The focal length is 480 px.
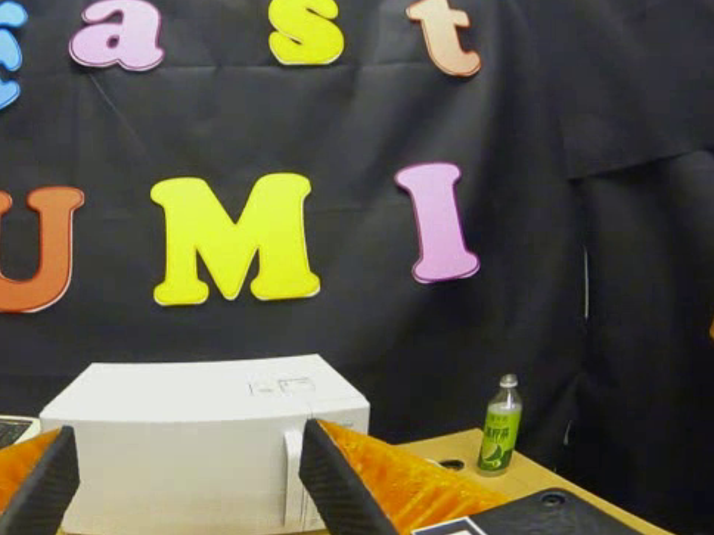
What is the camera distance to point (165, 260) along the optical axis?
0.879 meters

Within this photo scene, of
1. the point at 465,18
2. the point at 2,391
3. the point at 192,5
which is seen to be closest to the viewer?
the point at 2,391

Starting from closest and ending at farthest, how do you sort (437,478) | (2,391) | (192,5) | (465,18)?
(437,478)
(2,391)
(192,5)
(465,18)

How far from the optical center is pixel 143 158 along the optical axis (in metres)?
0.870

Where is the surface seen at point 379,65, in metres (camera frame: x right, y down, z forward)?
(0.085, -0.538, 1.048)

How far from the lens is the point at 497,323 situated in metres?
1.092

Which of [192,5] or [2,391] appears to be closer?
[2,391]

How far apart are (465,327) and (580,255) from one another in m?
0.388

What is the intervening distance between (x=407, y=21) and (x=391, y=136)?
1.279ft

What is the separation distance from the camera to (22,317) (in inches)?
29.73

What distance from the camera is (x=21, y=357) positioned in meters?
0.750

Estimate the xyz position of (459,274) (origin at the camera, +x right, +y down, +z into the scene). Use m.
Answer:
(0.234, 0.022, 1.051)

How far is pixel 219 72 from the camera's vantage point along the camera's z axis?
0.929 m

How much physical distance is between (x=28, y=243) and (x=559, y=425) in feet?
4.579

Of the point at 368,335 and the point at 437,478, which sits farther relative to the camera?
the point at 368,335

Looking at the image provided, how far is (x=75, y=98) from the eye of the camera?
0.811 metres

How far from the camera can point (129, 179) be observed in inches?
33.81

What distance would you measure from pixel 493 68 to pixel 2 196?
48.51 inches

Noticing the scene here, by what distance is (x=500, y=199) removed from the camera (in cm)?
110.7

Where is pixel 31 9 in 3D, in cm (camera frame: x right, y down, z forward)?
(-72.1, -71.1, 76.2)

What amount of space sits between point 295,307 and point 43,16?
97.4cm

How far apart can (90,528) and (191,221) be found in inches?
26.54
